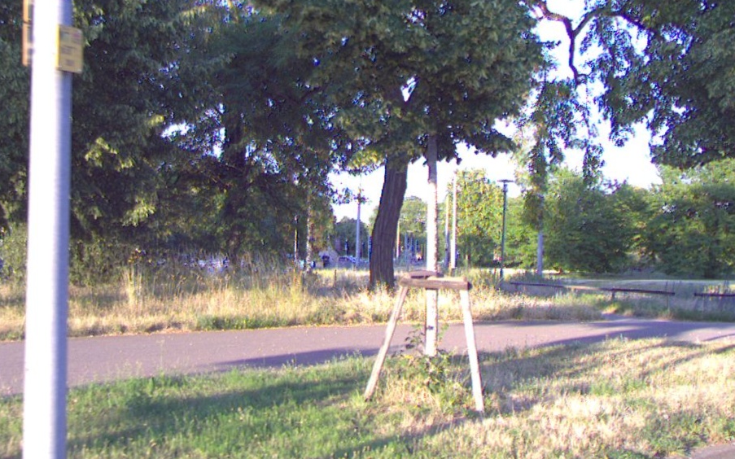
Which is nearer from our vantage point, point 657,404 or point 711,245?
point 657,404

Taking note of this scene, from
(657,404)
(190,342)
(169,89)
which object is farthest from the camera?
(169,89)

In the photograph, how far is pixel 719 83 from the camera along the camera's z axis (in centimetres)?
1379

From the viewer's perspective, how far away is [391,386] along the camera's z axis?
7.76 metres

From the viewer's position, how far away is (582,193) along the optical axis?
200ft

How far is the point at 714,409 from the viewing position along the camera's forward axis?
25.3ft

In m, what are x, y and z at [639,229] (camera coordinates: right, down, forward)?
(19.56, 0.02, 63.56)

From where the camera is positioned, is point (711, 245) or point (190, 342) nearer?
point (190, 342)

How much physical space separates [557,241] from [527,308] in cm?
4530

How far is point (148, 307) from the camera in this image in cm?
1511

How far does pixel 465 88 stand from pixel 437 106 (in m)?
0.38

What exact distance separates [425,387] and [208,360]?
3.60 meters

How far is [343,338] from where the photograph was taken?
13289mm

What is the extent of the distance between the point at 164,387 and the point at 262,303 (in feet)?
27.7

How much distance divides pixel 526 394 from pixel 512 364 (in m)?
2.44

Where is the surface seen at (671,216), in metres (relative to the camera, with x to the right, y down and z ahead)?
(20.61, -0.79, 60.29)

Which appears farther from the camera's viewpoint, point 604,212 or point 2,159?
point 604,212

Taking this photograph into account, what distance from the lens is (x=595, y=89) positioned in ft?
65.7

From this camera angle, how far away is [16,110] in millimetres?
11504

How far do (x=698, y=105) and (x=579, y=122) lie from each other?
5.46 meters

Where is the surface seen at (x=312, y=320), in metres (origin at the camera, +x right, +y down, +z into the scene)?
(-1.07, 1.67, 15.42)

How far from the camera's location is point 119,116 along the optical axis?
42.0ft

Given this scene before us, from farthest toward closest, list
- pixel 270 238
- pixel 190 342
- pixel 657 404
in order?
pixel 270 238 > pixel 190 342 > pixel 657 404
